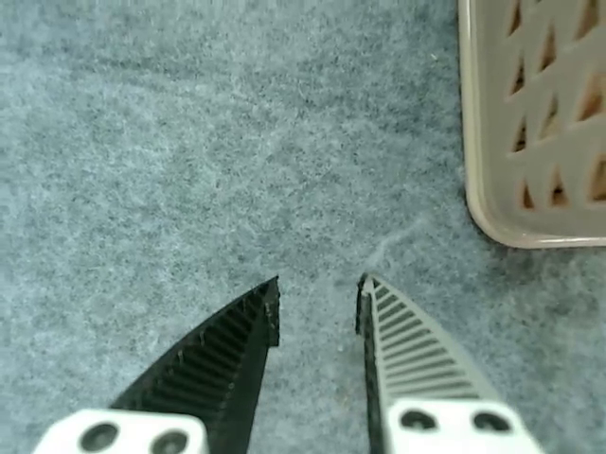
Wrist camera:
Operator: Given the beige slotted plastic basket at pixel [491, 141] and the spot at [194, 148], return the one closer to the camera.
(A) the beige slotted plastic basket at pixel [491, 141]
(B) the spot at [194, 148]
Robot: A
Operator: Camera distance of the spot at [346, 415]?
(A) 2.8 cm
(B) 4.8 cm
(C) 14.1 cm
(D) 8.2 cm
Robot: C
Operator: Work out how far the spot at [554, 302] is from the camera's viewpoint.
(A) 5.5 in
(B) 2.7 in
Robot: A
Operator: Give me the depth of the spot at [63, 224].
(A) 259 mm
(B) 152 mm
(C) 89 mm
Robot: B
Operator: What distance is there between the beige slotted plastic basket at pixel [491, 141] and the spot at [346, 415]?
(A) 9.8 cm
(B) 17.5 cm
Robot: A
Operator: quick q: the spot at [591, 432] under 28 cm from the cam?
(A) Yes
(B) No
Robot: A
